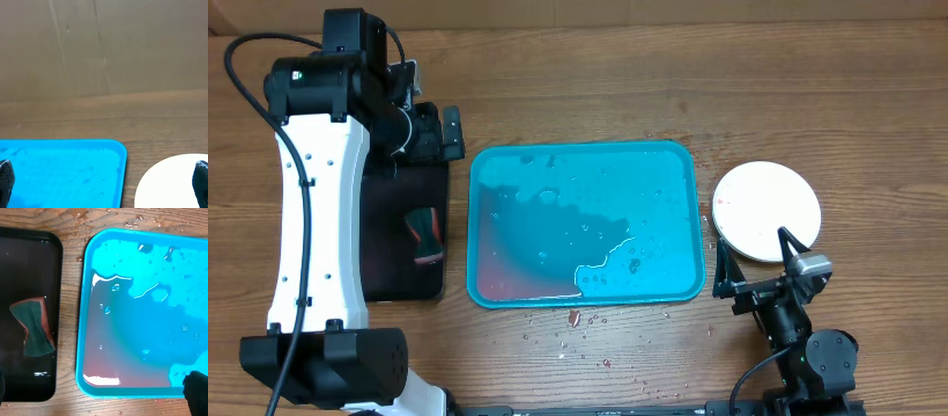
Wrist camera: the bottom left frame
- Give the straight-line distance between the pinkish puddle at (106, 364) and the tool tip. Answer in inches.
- The pinkish puddle at (106, 364) lies roughly 10.7 in from the fingertips.
